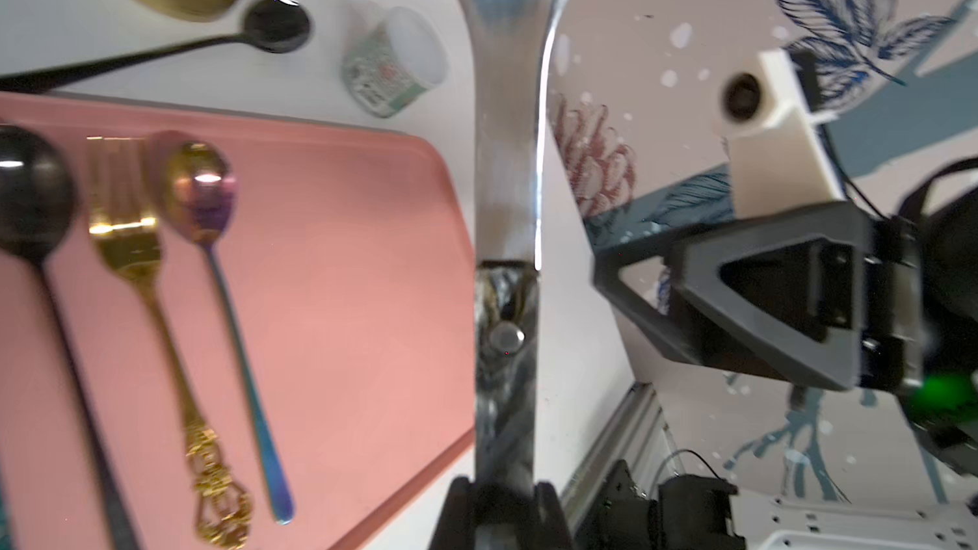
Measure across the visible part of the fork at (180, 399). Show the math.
Real size ~ 21.3 cm
Opposite edges: (99, 137), (226, 549)
Apparent size = sqrt((226 - 99)**2 + (549 - 137)**2) = 431 px
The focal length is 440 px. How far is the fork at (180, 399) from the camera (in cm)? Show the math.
Depth = focal length * real size / apparent size = 440 * 21.3 / 431 = 21.7 cm
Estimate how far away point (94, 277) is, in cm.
21.5
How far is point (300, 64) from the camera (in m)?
0.36
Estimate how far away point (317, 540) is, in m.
0.26
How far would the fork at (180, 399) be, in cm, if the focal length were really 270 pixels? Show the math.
Depth = focal length * real size / apparent size = 270 * 21.3 / 431 = 13.3 cm
